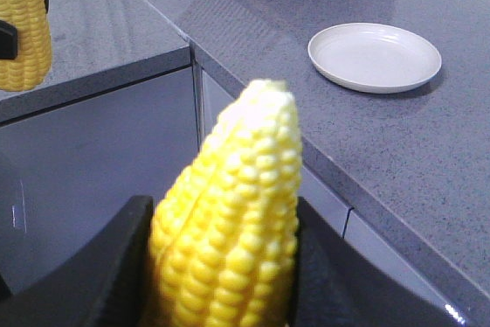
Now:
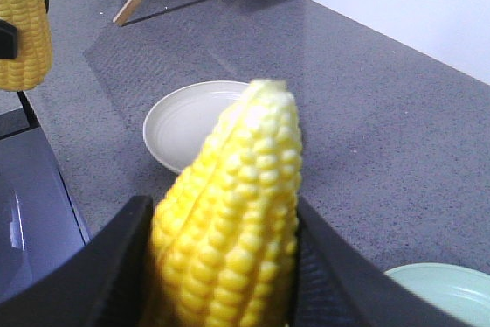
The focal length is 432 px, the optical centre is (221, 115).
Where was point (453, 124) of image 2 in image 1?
out of view
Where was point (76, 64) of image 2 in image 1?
[216, 15]
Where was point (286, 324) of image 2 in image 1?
on the gripper
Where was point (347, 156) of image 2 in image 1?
[476, 79]
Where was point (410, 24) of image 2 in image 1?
out of view
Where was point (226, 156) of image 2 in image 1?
moved
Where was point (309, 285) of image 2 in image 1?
on the gripper
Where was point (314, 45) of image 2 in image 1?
[420, 1]
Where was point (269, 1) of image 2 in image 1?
out of view
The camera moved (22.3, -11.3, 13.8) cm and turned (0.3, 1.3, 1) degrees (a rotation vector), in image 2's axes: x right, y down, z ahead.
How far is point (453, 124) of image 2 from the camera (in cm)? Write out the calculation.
In image 1: out of view, so can't triangulate
Estimated depth ~ 60.7 cm
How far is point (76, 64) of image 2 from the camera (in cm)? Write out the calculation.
In image 1: (216, 15)
Lens distortion: small
With the camera's turn undone = (216, 15) rotated by (-0.3, -1.3, -1) degrees = (204, 18)
Disparity in x = 204 - 76 = 128 px
Pixels from centre = 204 - 221 = -17 px
Depth = (focal length * move right - pixels from centre * move ahead) / disparity = (432 * 22.3 - (-17) * 13.8) / 128 = (9633.6 - (-234.6)) / 128 = 9868.2 / 128 = 77.1 cm
